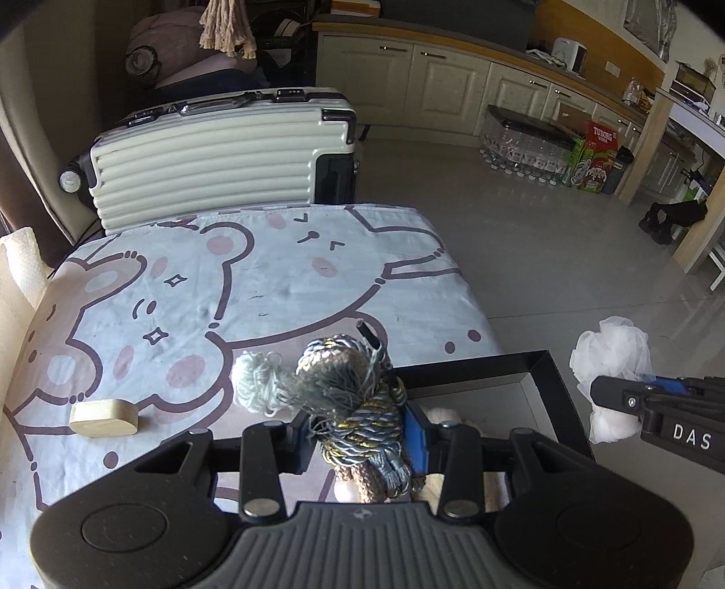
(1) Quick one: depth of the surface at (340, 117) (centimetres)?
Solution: Approx. 45.5 cm
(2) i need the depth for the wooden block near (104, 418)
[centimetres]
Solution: Approx. 25.8 cm
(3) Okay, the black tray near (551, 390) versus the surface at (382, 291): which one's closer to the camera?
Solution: The black tray near (551, 390)
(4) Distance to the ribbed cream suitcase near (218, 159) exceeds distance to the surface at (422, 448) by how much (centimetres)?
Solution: Approx. 35.5 cm
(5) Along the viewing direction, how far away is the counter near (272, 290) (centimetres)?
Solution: Approx. 43.6 cm
